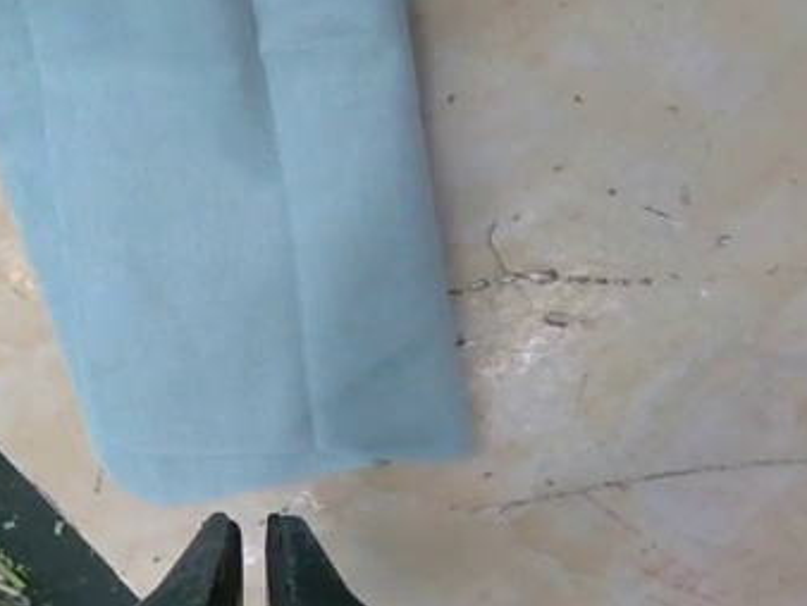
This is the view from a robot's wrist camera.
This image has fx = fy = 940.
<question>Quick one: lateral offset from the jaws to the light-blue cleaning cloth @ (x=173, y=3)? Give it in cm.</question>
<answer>1.3 centimeters to the left</answer>
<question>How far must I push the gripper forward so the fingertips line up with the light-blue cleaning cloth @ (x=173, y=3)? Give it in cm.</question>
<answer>5.9 centimeters</answer>
